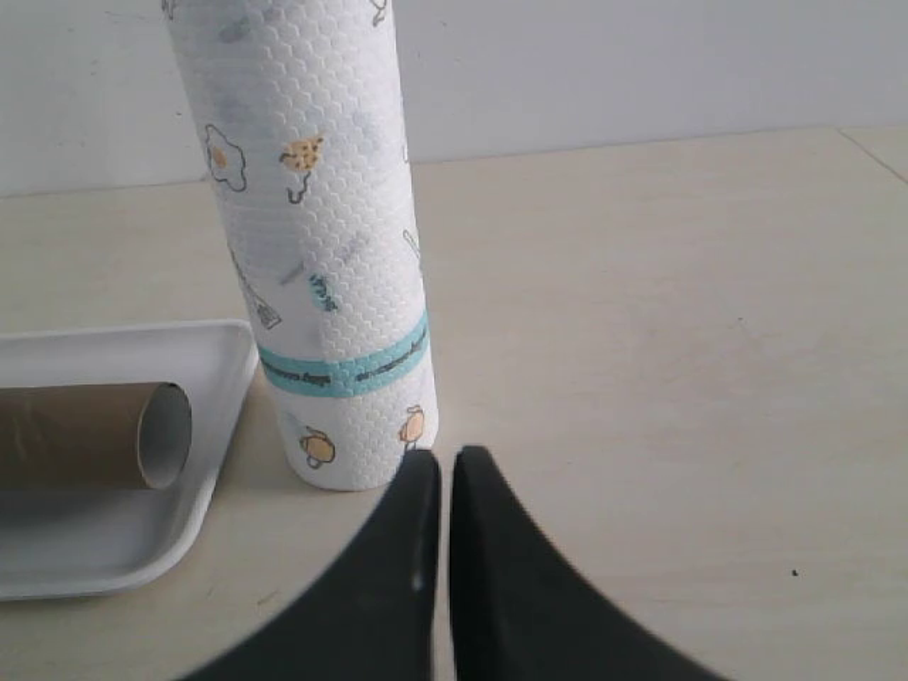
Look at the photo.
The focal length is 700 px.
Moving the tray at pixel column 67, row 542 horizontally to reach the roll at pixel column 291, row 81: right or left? right
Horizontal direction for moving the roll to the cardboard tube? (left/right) left
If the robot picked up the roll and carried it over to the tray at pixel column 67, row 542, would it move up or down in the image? down
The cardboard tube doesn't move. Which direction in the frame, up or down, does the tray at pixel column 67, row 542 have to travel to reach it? up
